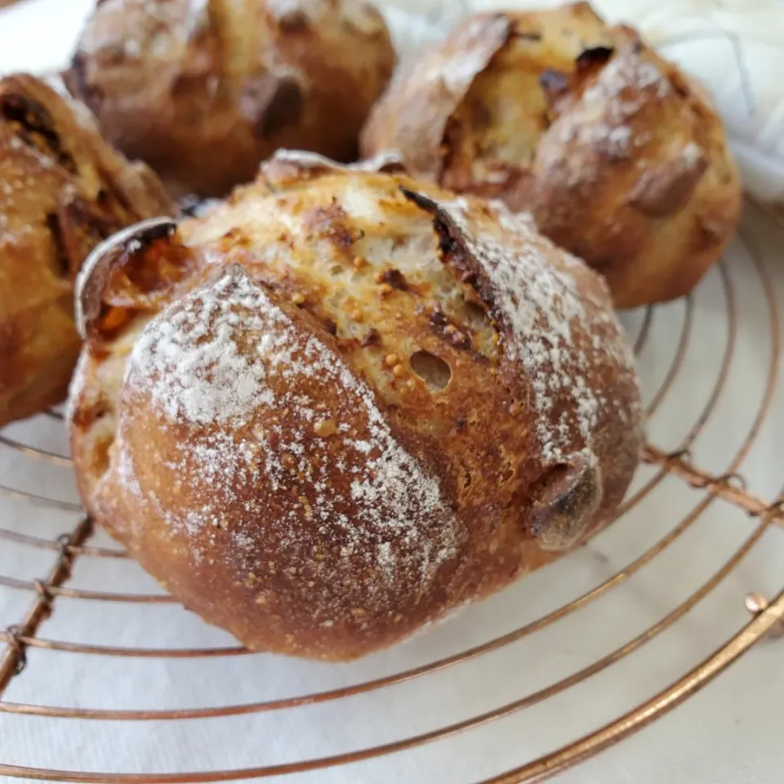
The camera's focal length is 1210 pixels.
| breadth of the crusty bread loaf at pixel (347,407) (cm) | 10.0 |
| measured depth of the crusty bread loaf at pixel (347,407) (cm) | 20.3 |
